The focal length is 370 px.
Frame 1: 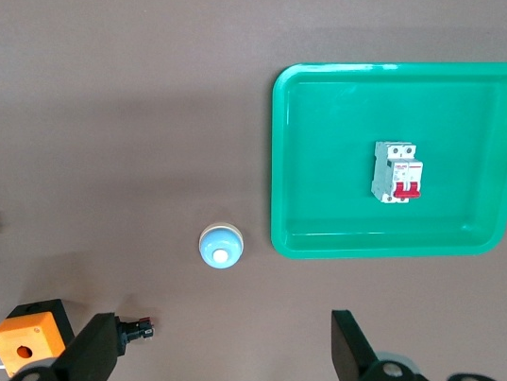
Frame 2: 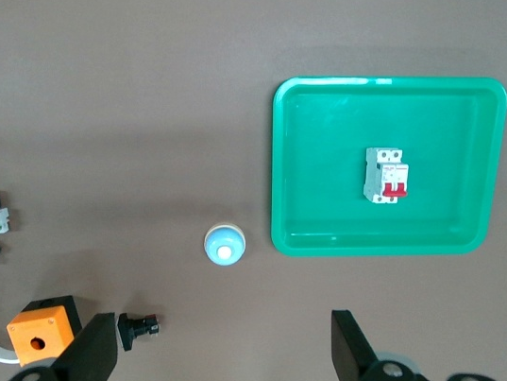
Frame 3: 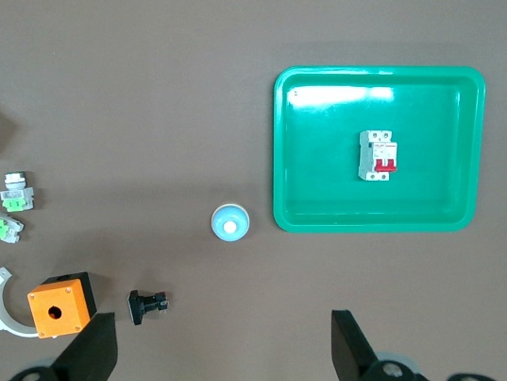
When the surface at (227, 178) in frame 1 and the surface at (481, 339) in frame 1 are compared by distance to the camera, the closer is the surface at (227, 178) in frame 1.
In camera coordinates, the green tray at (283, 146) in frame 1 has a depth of 46.8 centimeters.
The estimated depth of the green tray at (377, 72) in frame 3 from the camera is 56.3 centimeters.
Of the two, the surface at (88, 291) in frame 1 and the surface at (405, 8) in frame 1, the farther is the surface at (88, 291) in frame 1.
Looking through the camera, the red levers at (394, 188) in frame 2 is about 49.6 centimeters away.
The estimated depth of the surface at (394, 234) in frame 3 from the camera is 63.3 centimeters.
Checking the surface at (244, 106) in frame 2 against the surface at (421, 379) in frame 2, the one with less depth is the surface at (421, 379) in frame 2.
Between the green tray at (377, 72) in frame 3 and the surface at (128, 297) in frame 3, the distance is 56.0 centimeters.
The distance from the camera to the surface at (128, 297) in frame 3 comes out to 64.1 centimeters.
